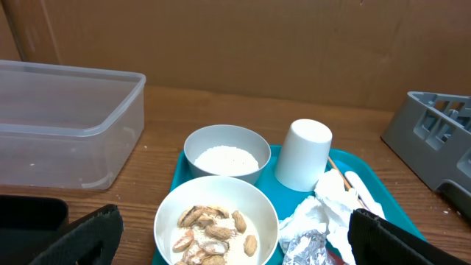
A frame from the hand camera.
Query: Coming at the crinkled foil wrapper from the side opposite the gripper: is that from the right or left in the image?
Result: right
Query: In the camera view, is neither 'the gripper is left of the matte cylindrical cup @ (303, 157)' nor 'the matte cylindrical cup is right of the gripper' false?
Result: yes
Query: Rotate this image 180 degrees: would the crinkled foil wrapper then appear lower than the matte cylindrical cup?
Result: no
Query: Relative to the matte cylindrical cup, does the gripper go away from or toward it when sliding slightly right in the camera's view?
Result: toward
